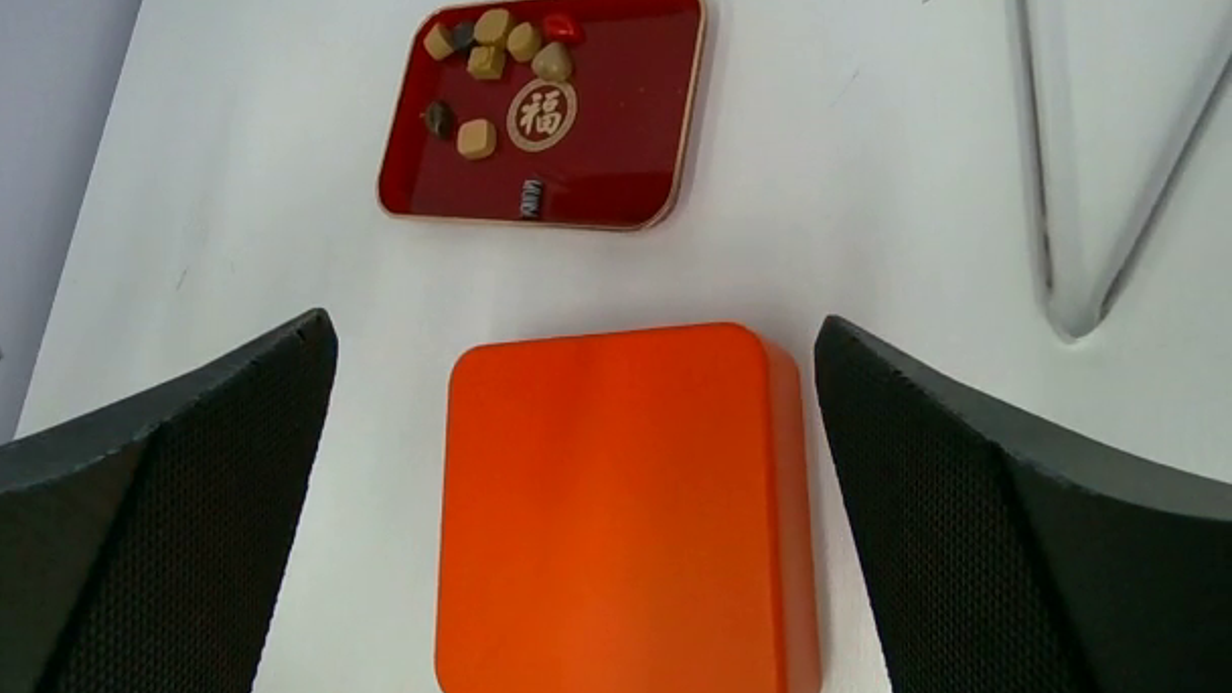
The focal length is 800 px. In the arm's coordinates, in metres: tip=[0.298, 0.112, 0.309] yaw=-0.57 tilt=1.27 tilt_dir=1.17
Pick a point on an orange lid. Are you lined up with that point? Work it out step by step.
Orange lid: at (627, 556)
Spot straight below the gripper: (867, 454)
Error right in the picture ≈ -0.101 m
Error up in the picture ≈ -0.046 m
Picture right, in the arm's axes = (cos(yaw), sin(yaw)) = (cos(-0.57), sin(-0.57)) = (0.842, -0.540)
Picture up, in the arm's axes = (-sin(yaw), cos(yaw)) = (0.540, 0.842)
Move = error right · picture right + error up · picture up = -0.101 · (0.842, -0.540) + (-0.046) · (0.540, 0.842) = (-0.110, 0.016) m
Target = tip + move = (0.298, 0.112) + (-0.110, 0.016) = (0.188, 0.128) m
Length of the move = √((-0.110)² + 0.016²) = 0.111 m
Lined up (within 0.02 m)? 0.111 ≥ 0.02, so no
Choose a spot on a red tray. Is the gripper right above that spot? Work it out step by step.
Red tray: at (608, 171)
Spot straight below the gripper: (867, 454)
Error right in the picture ≈ -0.137 m
Error up in the picture ≈ 0.181 m
Picture right, in the arm's axes = (cos(yaw), sin(yaw)) = (cos(-0.57), sin(-0.57)) = (0.842, -0.540)
Picture up, in the arm's axes = (-sin(yaw), cos(yaw)) = (0.540, 0.842)
Move = error right · picture right + error up · picture up = -0.137 · (0.842, -0.540) + 0.181 · (0.540, 0.842) = (-0.018, 0.226) m
Target = tip + move = (0.298, 0.112) + (-0.018, 0.226) = (0.280, 0.338) m
Length of the move = √((-0.018)² + 0.226²) = 0.227 m
Lined up (within 0.02 m)? 0.227 ≥ 0.02, so no
